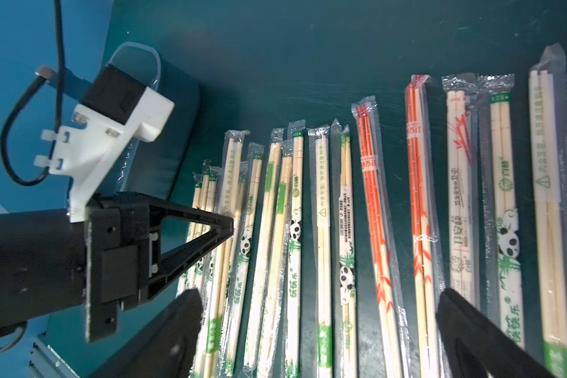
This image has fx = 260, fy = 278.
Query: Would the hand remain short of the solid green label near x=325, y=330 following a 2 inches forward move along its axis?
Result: yes
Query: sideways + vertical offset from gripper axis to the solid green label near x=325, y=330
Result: 0.4 inches right, 4.6 inches down
